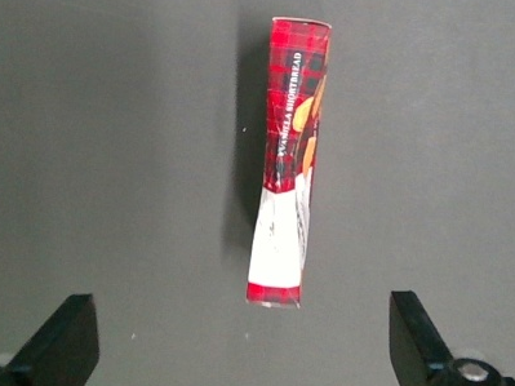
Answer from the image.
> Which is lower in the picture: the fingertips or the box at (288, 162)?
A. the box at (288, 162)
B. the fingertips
B.
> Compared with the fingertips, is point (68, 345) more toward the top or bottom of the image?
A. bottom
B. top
A.
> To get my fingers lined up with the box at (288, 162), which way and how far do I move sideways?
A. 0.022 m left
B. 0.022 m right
B.
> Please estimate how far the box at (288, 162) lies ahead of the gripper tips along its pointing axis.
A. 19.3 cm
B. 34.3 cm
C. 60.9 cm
A.
